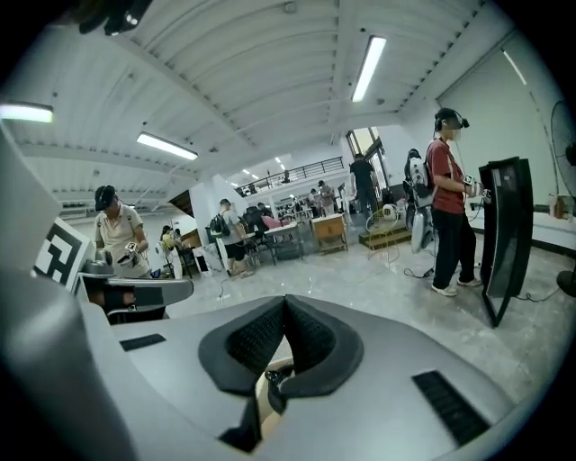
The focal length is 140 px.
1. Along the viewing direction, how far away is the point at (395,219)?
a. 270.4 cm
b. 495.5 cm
a
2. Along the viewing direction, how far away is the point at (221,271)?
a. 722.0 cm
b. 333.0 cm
b
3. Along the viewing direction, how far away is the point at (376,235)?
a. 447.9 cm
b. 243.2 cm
b
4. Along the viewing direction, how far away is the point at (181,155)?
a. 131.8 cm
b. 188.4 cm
b
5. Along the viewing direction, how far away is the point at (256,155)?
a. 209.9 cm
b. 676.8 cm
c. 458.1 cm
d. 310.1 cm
d
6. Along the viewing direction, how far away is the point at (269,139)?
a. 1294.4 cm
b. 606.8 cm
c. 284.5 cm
c
